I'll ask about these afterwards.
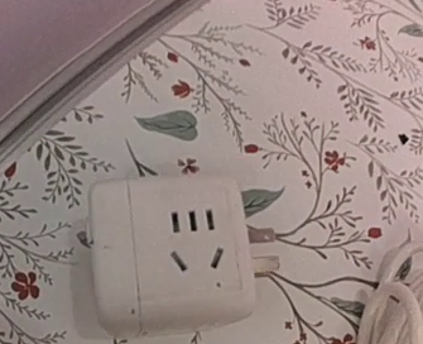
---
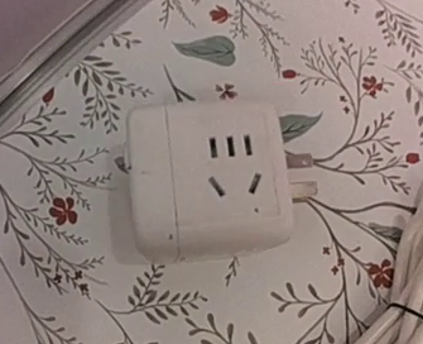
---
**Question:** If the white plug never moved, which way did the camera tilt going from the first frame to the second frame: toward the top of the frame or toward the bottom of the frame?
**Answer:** toward the bottom of the frame

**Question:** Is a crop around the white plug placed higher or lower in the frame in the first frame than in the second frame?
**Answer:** lower

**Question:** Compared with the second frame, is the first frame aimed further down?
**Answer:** no

